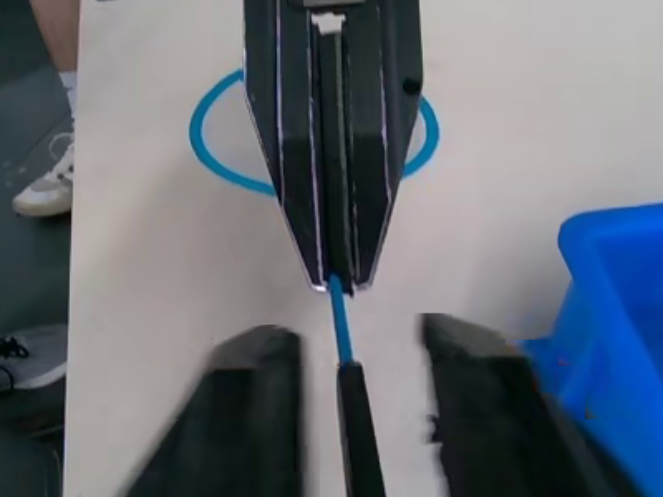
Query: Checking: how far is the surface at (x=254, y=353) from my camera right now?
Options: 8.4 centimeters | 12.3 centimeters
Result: 8.4 centimeters
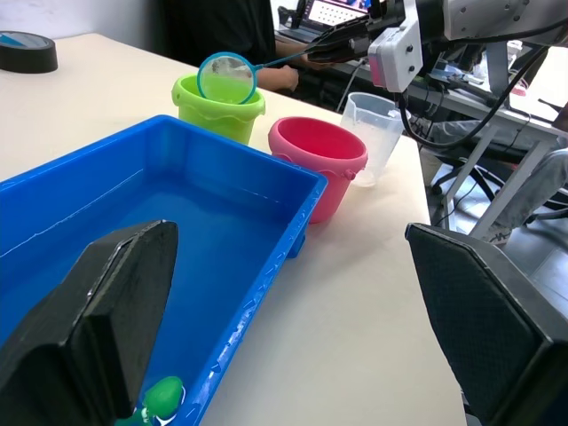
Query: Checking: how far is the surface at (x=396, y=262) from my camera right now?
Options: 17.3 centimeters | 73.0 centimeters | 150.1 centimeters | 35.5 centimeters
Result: 35.5 centimeters
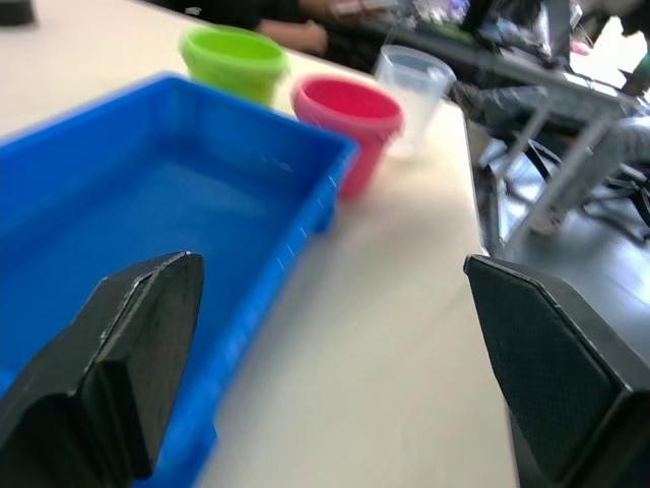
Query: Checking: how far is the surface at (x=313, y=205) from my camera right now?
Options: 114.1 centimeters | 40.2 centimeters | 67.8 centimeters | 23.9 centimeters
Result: 23.9 centimeters
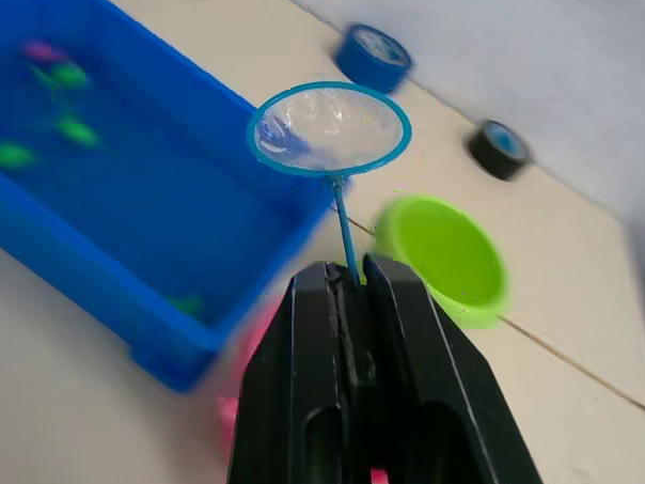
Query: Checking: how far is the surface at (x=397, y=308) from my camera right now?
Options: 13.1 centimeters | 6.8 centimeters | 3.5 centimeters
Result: 6.8 centimeters
